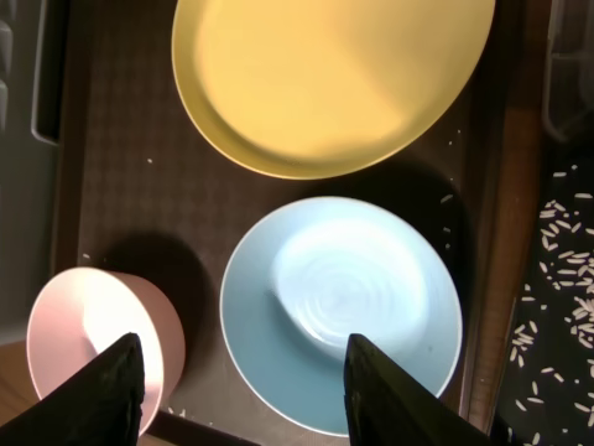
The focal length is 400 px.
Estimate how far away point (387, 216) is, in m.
0.19
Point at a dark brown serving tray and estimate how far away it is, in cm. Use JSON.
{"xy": [161, 203], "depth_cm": 29.4}
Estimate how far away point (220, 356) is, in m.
0.28
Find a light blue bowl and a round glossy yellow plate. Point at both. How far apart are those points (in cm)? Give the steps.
Light blue bowl: at (337, 273), depth ~ 24.1 cm
Round glossy yellow plate: at (318, 79), depth ~ 24.6 cm
Difference across the image ~ 11.8 cm
Depth difference = 24.6 - 24.1 = 0.5 cm
Total distance = sqrt(difference across the image**2 + depth difference**2) = sqrt(11.8**2 + 0.5**2) = 11.8 cm
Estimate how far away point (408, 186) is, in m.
0.23
